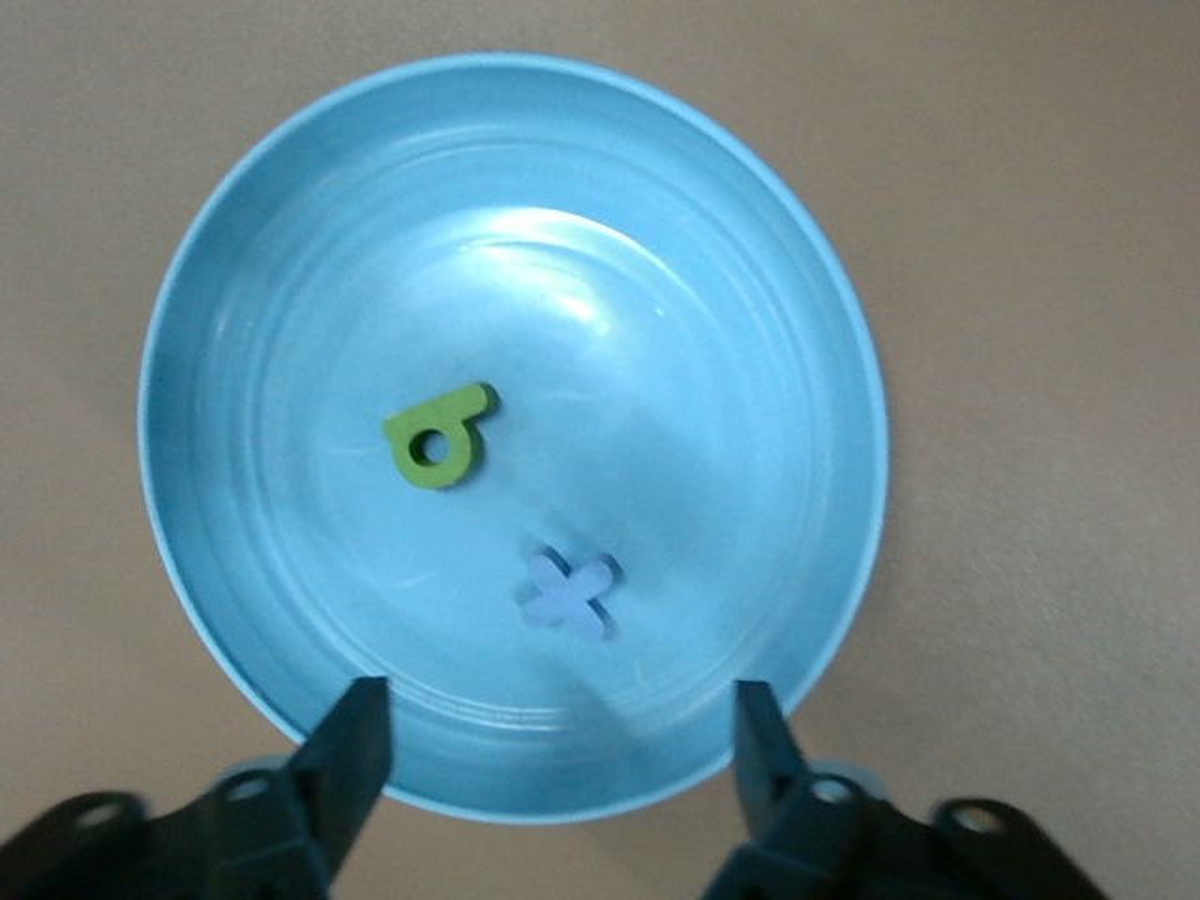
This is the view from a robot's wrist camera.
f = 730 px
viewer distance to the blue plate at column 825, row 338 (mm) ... 176
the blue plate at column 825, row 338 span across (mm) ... 197
